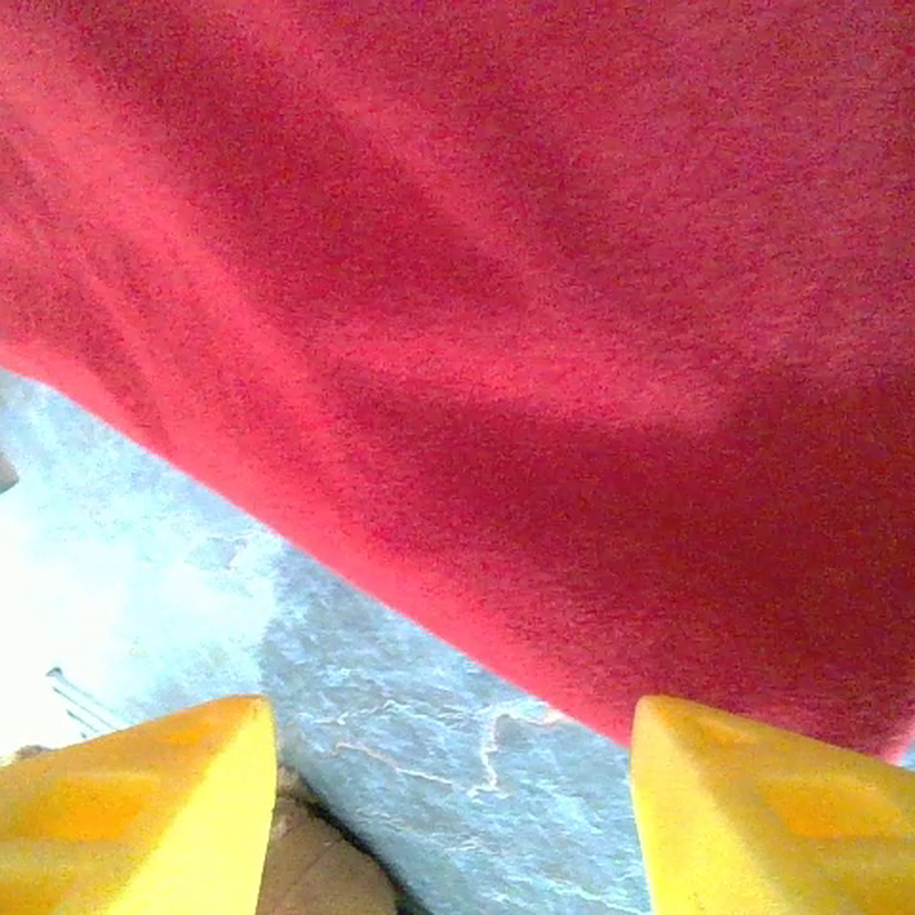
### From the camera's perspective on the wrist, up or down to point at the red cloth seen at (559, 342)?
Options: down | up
up

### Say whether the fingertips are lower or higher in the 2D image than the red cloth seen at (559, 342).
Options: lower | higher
lower

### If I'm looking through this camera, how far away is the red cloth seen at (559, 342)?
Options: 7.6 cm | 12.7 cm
12.7 cm

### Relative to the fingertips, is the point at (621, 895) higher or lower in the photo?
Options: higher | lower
lower

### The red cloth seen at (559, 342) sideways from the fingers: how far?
Right: 1.8 cm

